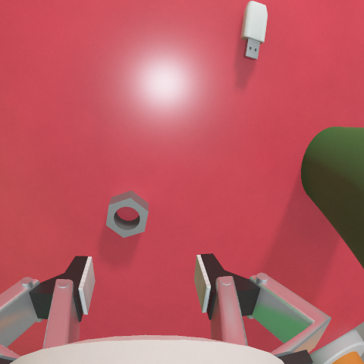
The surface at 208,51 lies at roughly 6 in from the camera.
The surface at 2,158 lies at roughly 6 in from the camera.
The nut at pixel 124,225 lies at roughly 7 in from the camera.
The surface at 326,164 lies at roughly 6 in from the camera.
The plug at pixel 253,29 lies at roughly 6 in from the camera.
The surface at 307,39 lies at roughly 6 in from the camera.
